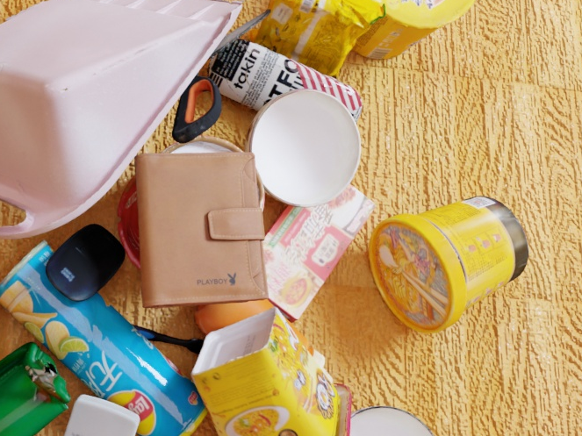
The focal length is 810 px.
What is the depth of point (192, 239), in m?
0.667
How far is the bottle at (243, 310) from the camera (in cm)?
76.8
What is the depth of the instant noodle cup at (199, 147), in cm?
75.8
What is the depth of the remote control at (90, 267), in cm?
72.4
